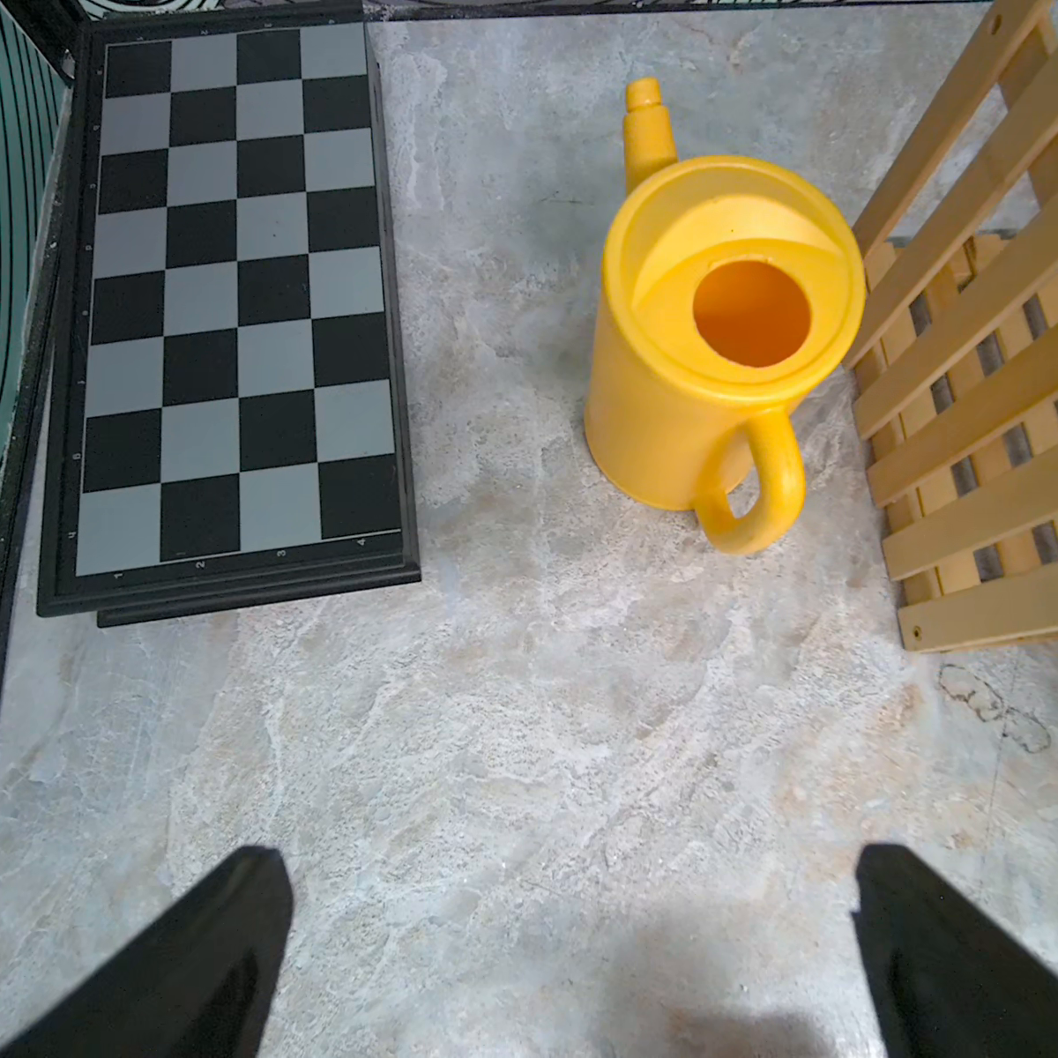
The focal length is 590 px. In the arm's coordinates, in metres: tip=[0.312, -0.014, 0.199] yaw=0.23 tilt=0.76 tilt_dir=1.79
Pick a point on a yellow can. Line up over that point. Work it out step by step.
Yellow can: at (704, 367)
Where the gripper would land: (563, 776)
Error right in the picture: about 0.047 m
Error up in the picture: about 0.131 m
Picture right, in the arm's axes = (cos(yaw), sin(yaw)) = (cos(0.23), sin(0.23)) = (0.974, 0.228)
Picture up, in the arm's axes = (-sin(yaw), cos(yaw)) = (-0.228, 0.974)
Move = error right * picture right + error up * picture up = 0.047 * (0.974, 0.228) + 0.131 * (-0.228, 0.974) = (0.016, 0.138) m
Goal = tip + move = (0.312, -0.014) + (0.016, 0.138) = (0.328, 0.124) m
Length of the move = sqrt(0.016^2 + 0.138^2) = 0.139 m
Lined up before the move (within 0.02 m)? 0.139 >= 0.02, so no
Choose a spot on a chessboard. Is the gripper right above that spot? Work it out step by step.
Chessboard: at (237, 294)
Where the gripper would land: (563, 776)
Error right in the picture: about -0.164 m
Error up in the picture: about 0.214 m
Picture right, in the arm's axes = (cos(yaw), sin(yaw)) = (cos(0.23), sin(0.23)) = (0.974, 0.228)
Picture up, in the arm's axes = (-sin(yaw), cos(yaw)) = (-0.228, 0.974)
Move = error right * picture right + error up * picture up = -0.164 * (0.974, 0.228) + 0.214 * (-0.228, 0.974) = (-0.209, 0.171) m
Goal = tip + move = (0.312, -0.014) + (-0.209, 0.171) = (0.103, 0.157) m
Length of the move = sqrt((-0.209)^2 + 0.171^2) = 0.270 m
Lined up (within 0.02 m)? 0.270 >= 0.02, so no
